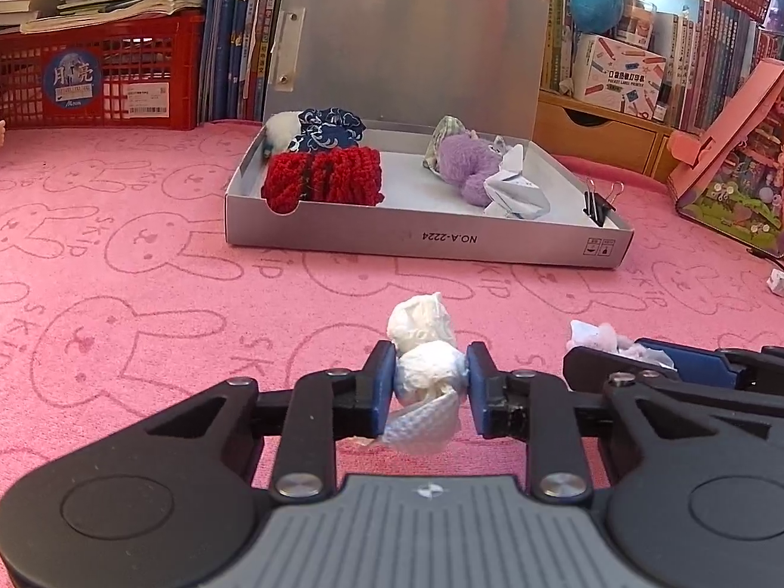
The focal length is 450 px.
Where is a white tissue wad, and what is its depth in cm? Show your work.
Pixel: (421, 319)
Endpoints: (387, 330), (450, 318)
Size in pixels = √((450 - 387)² + (330 - 318)²) = 64 px
Physical size ≈ 2.3 cm
Depth = focal length × physical size / size in pixels = 450 × 2.3 / 64 = 16.2 cm
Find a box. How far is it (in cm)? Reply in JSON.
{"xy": [616, 76], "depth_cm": 53.4}
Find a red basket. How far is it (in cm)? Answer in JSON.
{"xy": [133, 71], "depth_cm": 41.5}
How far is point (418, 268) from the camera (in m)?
0.29
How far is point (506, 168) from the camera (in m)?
0.37
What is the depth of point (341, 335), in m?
0.22
